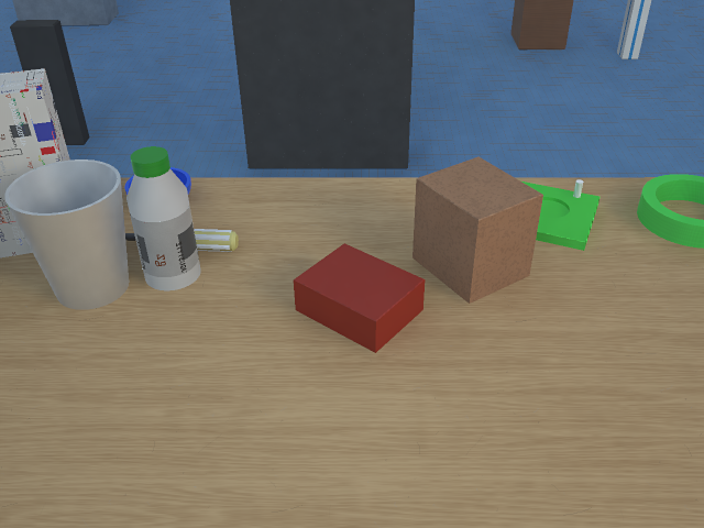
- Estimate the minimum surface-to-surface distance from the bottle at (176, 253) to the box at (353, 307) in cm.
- Roughly 10 cm.
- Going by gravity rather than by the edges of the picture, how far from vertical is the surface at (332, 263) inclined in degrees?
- Roughly 90 degrees.
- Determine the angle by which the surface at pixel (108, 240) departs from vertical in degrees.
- Roughly 7 degrees.
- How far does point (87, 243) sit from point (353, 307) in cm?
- Roughly 22 cm.
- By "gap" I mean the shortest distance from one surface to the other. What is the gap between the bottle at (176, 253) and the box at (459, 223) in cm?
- Roughly 20 cm.
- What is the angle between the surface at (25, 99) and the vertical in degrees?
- Roughly 0 degrees.
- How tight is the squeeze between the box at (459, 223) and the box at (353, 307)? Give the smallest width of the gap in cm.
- Roughly 4 cm.
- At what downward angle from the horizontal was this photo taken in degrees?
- Roughly 36 degrees.
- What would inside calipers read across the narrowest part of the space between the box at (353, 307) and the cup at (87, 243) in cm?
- Roughly 15 cm.
